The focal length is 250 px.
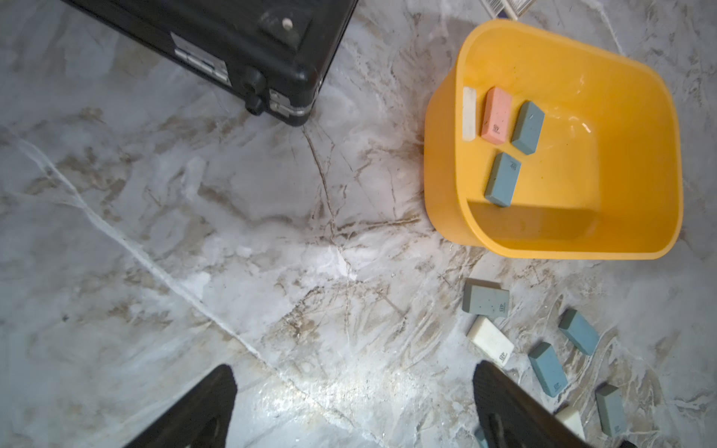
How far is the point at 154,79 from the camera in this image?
18.1 cm

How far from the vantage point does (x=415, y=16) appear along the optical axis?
240 millimetres

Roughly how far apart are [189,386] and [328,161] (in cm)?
18.6

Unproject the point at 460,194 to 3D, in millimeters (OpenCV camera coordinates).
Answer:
(70, -23, 167)

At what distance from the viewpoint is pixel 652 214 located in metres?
0.238

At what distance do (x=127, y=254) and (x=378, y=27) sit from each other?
26.4 centimetres

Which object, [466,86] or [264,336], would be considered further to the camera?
[466,86]

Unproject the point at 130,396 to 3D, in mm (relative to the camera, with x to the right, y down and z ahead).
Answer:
(-151, 103, 170)

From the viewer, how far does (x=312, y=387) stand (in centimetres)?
20.0

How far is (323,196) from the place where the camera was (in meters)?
0.208

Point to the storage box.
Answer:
(543, 248)

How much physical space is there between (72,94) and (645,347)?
1.952 feet

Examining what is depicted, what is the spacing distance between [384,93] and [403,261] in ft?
0.468

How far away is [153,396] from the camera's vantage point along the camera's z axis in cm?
17.3

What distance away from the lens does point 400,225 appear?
22.6cm

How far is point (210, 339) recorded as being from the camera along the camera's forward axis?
0.183m

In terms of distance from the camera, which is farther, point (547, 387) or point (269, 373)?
point (547, 387)

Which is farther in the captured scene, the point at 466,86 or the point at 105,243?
the point at 466,86
